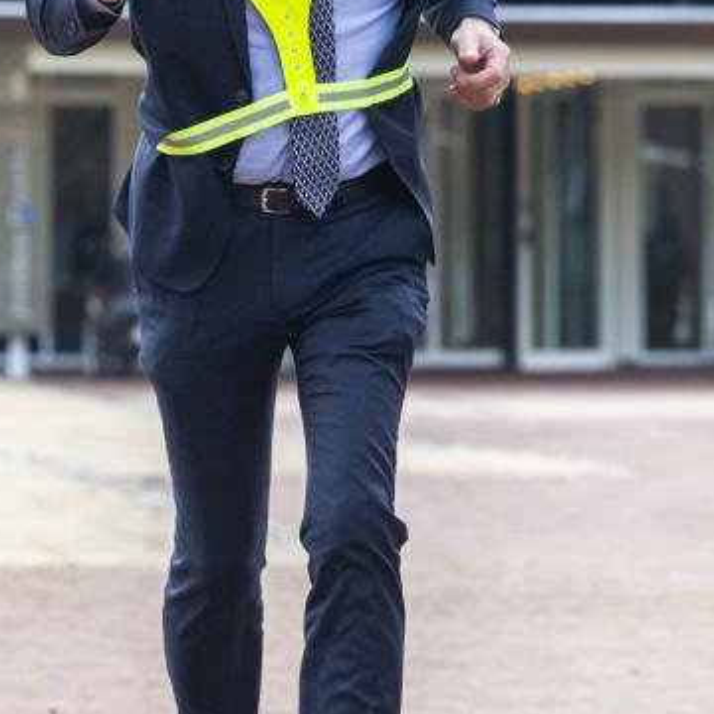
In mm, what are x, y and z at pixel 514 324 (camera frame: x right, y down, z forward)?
(1434, -297, 35880)

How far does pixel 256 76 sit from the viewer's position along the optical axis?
575cm

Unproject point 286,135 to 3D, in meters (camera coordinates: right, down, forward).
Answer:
(-0.10, -0.32, 5.73)

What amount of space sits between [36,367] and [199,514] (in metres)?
30.4

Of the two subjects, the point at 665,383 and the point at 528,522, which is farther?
the point at 665,383

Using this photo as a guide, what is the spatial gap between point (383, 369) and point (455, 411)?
21.8m

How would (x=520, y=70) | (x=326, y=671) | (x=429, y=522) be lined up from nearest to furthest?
(x=326, y=671) < (x=429, y=522) < (x=520, y=70)

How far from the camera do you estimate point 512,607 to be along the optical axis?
12.6 metres

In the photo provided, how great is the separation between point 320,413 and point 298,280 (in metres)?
0.20

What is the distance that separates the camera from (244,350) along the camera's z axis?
5.80m

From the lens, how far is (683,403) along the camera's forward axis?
29.4 m

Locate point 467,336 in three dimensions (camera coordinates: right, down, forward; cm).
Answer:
(101, -19, 3620)

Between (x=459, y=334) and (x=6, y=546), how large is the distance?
2141 centimetres

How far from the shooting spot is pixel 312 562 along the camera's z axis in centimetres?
571

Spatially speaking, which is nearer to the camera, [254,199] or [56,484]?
[254,199]

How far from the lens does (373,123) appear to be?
18.9 ft

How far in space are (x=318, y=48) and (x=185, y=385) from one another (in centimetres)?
54

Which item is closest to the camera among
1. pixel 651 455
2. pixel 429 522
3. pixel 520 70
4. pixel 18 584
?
pixel 18 584

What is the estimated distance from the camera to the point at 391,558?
224 inches

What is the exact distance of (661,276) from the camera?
121ft

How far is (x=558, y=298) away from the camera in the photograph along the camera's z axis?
119 ft

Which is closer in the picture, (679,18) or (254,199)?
(254,199)

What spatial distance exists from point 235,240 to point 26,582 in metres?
7.72
